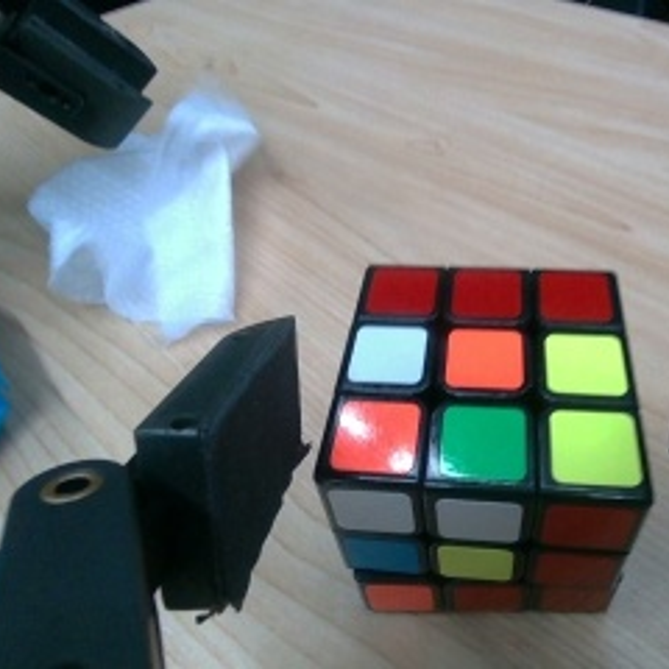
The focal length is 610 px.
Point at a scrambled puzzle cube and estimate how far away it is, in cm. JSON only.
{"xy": [486, 419], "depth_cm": 8.8}
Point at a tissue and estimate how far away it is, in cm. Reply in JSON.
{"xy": [151, 210], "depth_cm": 22.1}
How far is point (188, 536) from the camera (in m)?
0.07
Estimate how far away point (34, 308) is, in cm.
21.9
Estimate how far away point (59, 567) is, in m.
0.05
